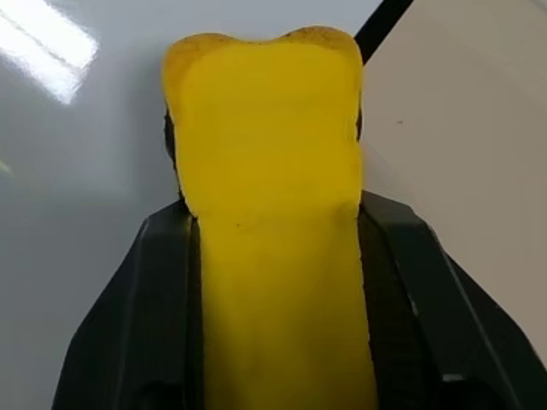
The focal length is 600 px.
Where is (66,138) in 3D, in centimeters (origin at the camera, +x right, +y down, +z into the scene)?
(-3.9, -1.2, 10.8)

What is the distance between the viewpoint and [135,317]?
67 mm

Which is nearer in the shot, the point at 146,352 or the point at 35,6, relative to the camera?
the point at 146,352

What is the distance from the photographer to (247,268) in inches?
3.30

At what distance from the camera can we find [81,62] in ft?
0.360

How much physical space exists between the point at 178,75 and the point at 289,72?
1.8 centimetres

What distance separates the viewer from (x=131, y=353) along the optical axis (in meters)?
0.064

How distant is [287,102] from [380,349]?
39 mm

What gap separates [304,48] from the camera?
97 mm

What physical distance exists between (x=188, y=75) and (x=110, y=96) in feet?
0.083

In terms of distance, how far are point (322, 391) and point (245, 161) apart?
0.111ft

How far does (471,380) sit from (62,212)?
7.4 cm

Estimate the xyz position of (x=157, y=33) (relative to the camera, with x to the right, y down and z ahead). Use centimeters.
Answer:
(-2.3, -3.4, 11.3)

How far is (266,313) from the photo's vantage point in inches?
3.26

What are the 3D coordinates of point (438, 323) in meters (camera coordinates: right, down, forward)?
(0.018, 0.013, 0.070)

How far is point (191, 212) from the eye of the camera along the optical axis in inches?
3.42

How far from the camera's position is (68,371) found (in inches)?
2.52

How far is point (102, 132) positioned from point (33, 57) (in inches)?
0.78

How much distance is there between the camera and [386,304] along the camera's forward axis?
0.257 ft

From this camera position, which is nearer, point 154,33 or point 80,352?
point 80,352

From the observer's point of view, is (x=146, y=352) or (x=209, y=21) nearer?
(x=146, y=352)
